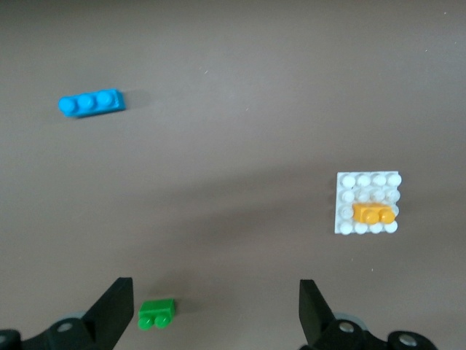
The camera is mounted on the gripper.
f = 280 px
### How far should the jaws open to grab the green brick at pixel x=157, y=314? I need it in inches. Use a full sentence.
A gripper closing on the green brick at pixel x=157, y=314 needs an opening of about 2.7 in.

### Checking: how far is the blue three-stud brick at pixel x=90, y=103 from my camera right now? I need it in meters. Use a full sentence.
Looking through the camera, the blue three-stud brick at pixel x=90, y=103 is about 0.470 m away.

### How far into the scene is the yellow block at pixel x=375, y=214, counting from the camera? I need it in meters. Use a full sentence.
From where the picture was taken, the yellow block at pixel x=375, y=214 is about 0.525 m away.

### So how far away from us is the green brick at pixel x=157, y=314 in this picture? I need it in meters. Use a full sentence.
The distance from the camera to the green brick at pixel x=157, y=314 is 0.544 m.

